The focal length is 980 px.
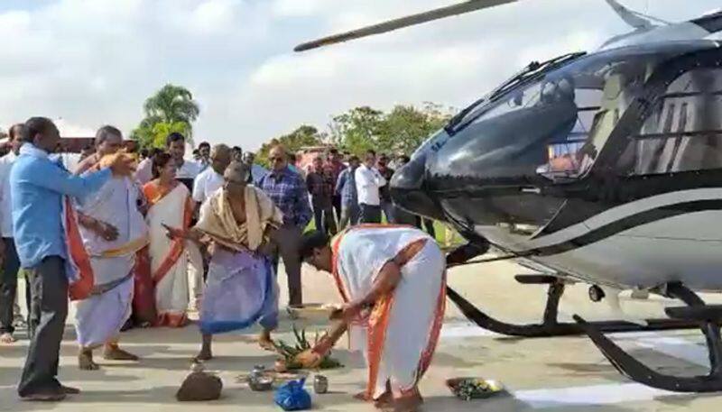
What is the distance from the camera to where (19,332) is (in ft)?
28.8

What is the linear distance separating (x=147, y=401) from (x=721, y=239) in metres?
3.64

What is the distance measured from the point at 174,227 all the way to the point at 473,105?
2.95m

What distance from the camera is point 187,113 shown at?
56531 millimetres

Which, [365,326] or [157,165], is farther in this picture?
[157,165]

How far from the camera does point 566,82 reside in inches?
242

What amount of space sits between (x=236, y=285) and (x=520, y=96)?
2514 mm

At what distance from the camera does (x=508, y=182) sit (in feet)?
19.5

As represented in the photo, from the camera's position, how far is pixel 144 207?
8.48m

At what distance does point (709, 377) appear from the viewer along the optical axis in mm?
5828

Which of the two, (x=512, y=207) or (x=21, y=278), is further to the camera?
(x=21, y=278)

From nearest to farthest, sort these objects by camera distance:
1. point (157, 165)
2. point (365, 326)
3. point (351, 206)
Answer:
point (365, 326), point (157, 165), point (351, 206)

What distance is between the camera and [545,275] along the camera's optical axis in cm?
759

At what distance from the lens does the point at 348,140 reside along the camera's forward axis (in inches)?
2217

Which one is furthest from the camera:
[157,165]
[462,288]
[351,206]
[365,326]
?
[351,206]

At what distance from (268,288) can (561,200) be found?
2530 mm

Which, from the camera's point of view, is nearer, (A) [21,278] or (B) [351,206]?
(A) [21,278]

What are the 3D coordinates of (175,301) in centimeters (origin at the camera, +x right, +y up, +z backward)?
(-168, -87, -891)

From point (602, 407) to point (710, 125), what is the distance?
5.83 feet

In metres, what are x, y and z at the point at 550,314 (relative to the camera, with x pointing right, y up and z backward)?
(1.47, -0.84, -7.62)

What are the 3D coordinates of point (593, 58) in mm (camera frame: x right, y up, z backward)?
(1477, 941, -6234)

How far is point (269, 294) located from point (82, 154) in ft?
10.1

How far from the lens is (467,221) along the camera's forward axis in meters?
6.30
